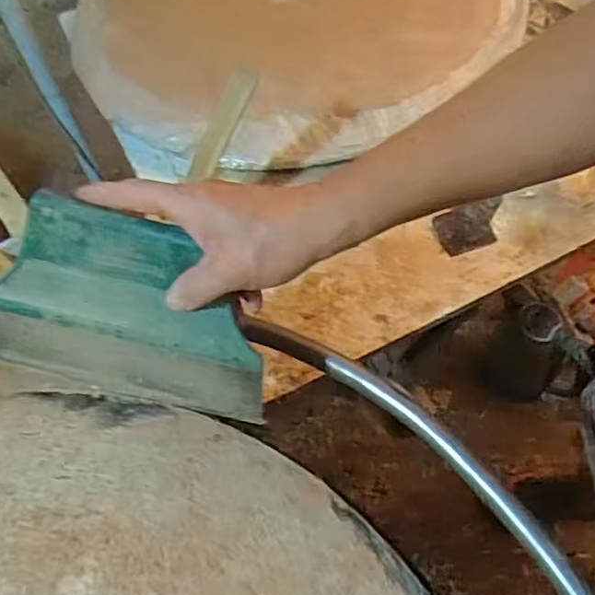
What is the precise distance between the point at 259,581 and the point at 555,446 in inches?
40.36

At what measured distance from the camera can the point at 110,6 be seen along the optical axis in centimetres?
97.3

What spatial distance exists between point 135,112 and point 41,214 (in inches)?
20.64

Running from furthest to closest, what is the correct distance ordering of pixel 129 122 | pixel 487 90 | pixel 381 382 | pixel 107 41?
1. pixel 107 41
2. pixel 129 122
3. pixel 381 382
4. pixel 487 90

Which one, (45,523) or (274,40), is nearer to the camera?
(45,523)

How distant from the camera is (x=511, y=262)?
71.0 centimetres

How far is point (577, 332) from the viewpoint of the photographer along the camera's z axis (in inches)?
51.32

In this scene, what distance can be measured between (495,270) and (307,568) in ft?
1.454

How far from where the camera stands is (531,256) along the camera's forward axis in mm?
707

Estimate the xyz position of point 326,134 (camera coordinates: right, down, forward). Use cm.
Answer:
(3.8, -21.0, 79.5)

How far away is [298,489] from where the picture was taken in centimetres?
40.4

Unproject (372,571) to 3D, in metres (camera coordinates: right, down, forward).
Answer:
(0.046, 0.167, 0.376)

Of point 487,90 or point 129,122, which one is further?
point 129,122

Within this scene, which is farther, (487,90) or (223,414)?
(223,414)

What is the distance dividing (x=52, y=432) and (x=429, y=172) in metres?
0.307

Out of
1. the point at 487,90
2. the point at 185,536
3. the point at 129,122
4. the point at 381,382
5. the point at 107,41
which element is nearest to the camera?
the point at 487,90

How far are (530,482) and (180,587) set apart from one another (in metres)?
0.933

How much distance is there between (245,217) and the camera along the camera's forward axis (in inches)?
13.99

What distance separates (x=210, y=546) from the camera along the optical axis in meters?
0.389

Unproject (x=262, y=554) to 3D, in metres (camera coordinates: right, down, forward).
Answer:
(-0.021, 0.158, 0.384)

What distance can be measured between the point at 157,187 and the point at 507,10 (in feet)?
2.492

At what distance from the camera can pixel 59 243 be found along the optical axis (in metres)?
0.389

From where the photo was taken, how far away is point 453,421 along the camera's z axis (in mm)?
1329
